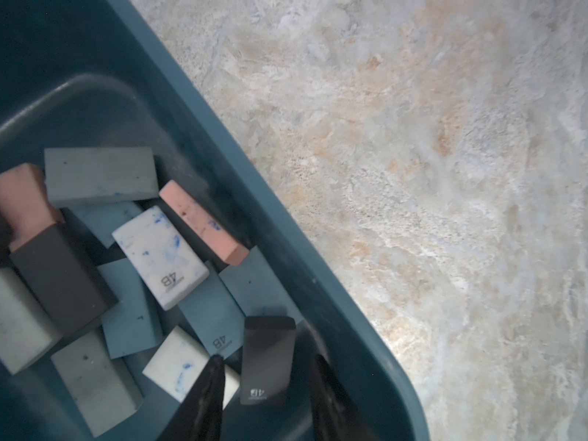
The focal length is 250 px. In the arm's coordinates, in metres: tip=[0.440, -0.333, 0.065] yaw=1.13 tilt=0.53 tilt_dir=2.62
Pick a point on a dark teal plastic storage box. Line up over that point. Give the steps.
Dark teal plastic storage box: pixel (39, 75)
Spot straight below the gripper: (266, 342)
Offset right in the picture ≈ -0.110 m
Offset up in the picture ≈ 0.121 m
Picture right, in the arm's axes = (cos(yaw), sin(yaw)) = (cos(1.13), sin(1.13)) = (0.427, 0.904)
Picture up, in the arm's axes = (-sin(yaw), cos(yaw)) = (-0.904, 0.427)
Move = offset right × picture right + offset up × picture up = -0.110 × (0.427, 0.904) + 0.121 × (-0.904, 0.427) = (-0.156, -0.048) m
Goal = tip + move = (0.440, -0.333) + (-0.156, -0.048) = (0.284, -0.381) m
Distance to move = √((-0.156)² + (-0.048)²) = 0.163 m
Lined up before the move (within 0.02 m)? 0.163 ≥ 0.02, so no
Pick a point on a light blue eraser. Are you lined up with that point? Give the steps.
Light blue eraser: pixel (211, 309)
Spot straight below the gripper: (266, 342)
Offset right in the picture ≈ -0.027 m
Offset up in the picture ≈ 0.011 m
Picture right, in the arm's axes = (cos(yaw), sin(yaw)) = (cos(1.13), sin(1.13)) = (0.427, 0.904)
Picture up, in the arm's axes = (-sin(yaw), cos(yaw)) = (-0.904, 0.427)
Move = offset right × picture right + offset up × picture up = -0.027 × (0.427, 0.904) + 0.011 × (-0.904, 0.427) = (-0.021, -0.020) m
Goal = tip + move = (0.440, -0.333) + (-0.021, -0.020) = (0.419, -0.353) m
Distance to move = √((-0.021)² + (-0.020)²) = 0.029 m
Lined up (within 0.02 m)? 0.029 ≥ 0.02, so no
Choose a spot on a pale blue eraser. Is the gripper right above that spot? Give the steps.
Pale blue eraser: pixel (255, 287)
Spot straight below the gripper: (266, 342)
Offset right in the picture ≈ -0.005 m
Offset up in the picture ≈ 0.022 m
Picture right, in the arm's axes = (cos(yaw), sin(yaw)) = (cos(1.13), sin(1.13)) = (0.427, 0.904)
Picture up, in the arm's axes = (-sin(yaw), cos(yaw)) = (-0.904, 0.427)
Move = offset right × picture right + offset up × picture up = -0.005 × (0.427, 0.904) + 0.022 × (-0.904, 0.427) = (-0.022, 0.005) m
Goal = tip + move = (0.440, -0.333) + (-0.022, 0.005) = (0.418, -0.328) m
Distance to move = √((-0.022)² + 0.005²) = 0.023 m
Lined up (within 0.02 m)? 0.023 ≥ 0.02, so no
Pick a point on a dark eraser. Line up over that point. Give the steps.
Dark eraser: pixel (58, 271)
Spot straight below the gripper: (266, 342)
Offset right in the picture ≈ -0.094 m
Offset up in the picture ≈ 0.032 m
Picture right, in the arm's axes = (cos(yaw), sin(yaw)) = (cos(1.13), sin(1.13)) = (0.427, 0.904)
Picture up, in the arm's axes = (-sin(yaw), cos(yaw)) = (-0.904, 0.427)
Move = offset right × picture right + offset up × picture up = -0.094 × (0.427, 0.904) + 0.032 × (-0.904, 0.427) = (-0.069, -0.071) m
Goal = tip + move = (0.440, -0.333) + (-0.069, -0.071) = (0.371, -0.404) m
Distance to move = √((-0.069)² + (-0.071)²) = 0.099 m
Lined up before the move (within 0.02 m)? 0.099 ≥ 0.02, so no
